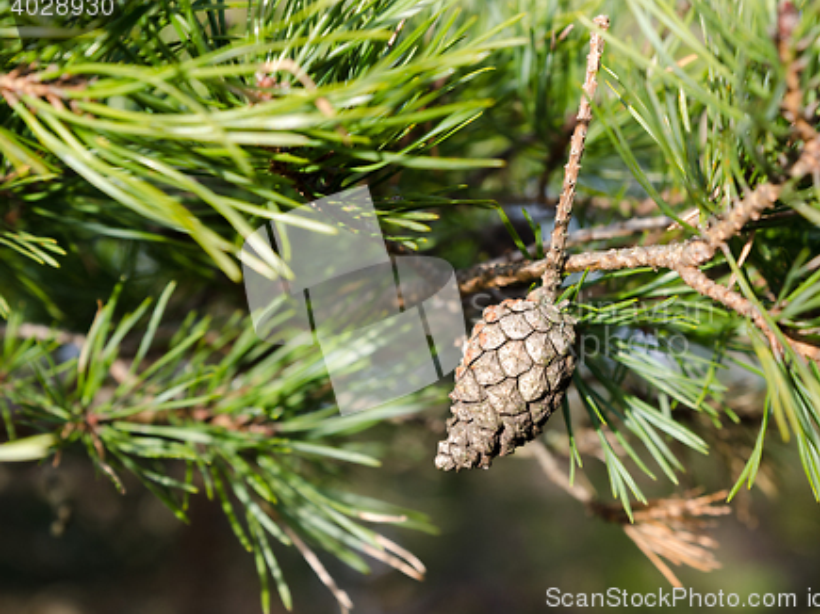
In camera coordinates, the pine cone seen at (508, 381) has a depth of 12.3 cm.
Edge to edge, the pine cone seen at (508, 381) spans 2.4 cm.
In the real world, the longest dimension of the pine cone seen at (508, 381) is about 4.3 cm.
